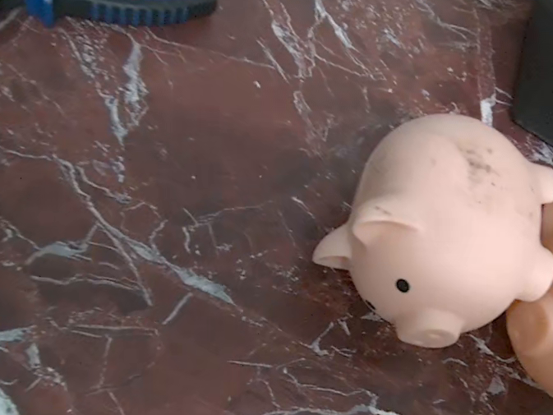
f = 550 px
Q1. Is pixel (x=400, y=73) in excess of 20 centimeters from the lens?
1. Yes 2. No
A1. 1

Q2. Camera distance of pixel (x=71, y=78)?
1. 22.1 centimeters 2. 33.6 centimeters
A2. 2

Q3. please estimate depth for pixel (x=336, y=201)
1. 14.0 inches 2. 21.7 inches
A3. 1

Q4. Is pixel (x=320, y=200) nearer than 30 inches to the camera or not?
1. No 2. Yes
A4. 2

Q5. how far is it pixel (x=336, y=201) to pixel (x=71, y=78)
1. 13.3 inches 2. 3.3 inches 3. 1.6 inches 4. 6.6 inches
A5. 4

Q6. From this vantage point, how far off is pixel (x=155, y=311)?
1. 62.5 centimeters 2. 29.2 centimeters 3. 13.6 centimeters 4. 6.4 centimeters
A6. 2

